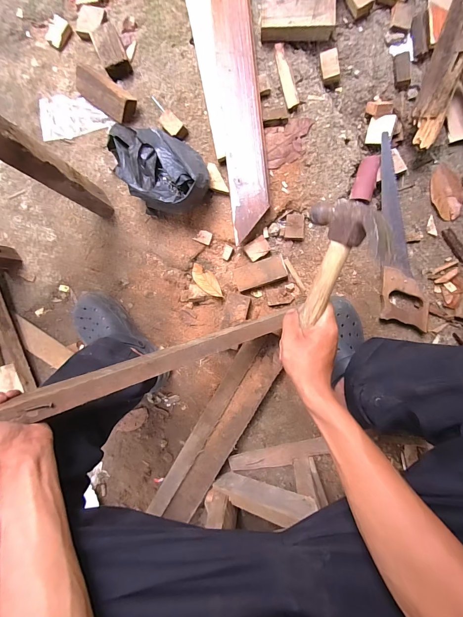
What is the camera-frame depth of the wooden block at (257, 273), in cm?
70.0
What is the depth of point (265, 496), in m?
0.609
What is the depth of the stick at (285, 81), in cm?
66.8
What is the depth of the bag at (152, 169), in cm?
65.2
